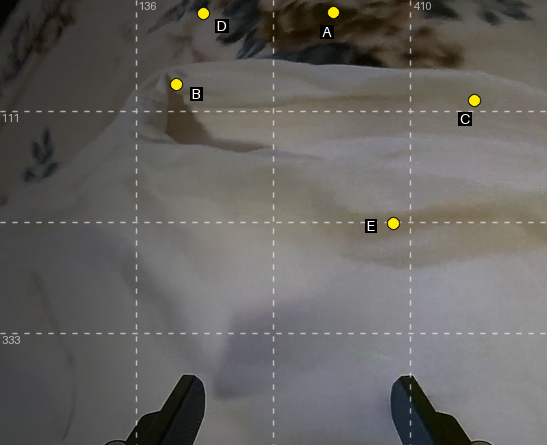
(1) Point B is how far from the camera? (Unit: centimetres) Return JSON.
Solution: {"estimate_cm": 28.4}
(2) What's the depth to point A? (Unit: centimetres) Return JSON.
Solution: {"estimate_cm": 29.6}
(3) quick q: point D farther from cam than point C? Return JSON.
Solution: {"estimate": true}
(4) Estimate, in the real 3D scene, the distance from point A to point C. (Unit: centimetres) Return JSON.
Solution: {"estimate_cm": 16.8}
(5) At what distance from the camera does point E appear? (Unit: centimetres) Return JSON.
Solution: {"estimate_cm": 21.7}
